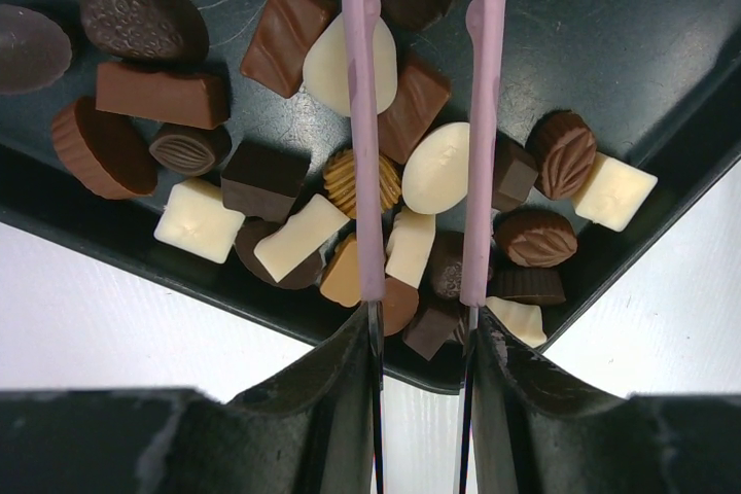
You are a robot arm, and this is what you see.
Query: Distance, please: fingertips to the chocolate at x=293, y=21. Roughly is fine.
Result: 100 mm.
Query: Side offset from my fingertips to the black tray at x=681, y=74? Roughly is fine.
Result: Right by 104 mm.
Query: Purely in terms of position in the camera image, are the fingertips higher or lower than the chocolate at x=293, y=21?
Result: Lower.
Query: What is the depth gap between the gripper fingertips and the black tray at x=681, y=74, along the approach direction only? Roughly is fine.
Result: 86 mm.
